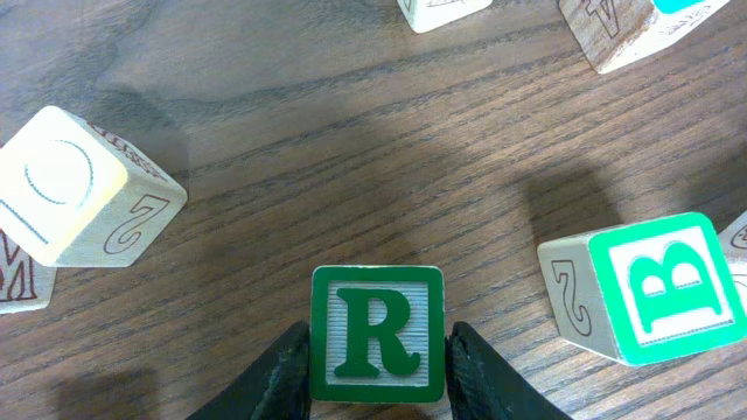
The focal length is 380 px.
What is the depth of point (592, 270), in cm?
8.8
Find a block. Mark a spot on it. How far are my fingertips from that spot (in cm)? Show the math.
Where the fingertips would meet: at (372, 344), depth ~ 9.5 cm
Block: at (377, 302), depth ~ 8.6 cm
Forward = object depth - fingertip depth = 8.6 - 9.5 = -0.9 cm
Right of the fingertips ~ 0.1 cm
Down from the fingertips ~ -1.3 cm
Straight-line distance = sqrt(forward**2 + right**2 + down**2) = sqrt((-0.9)**2 + 0.1**2 + (-1.3)**2) = 1.6 cm
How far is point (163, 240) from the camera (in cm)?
11.9
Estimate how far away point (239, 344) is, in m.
0.11
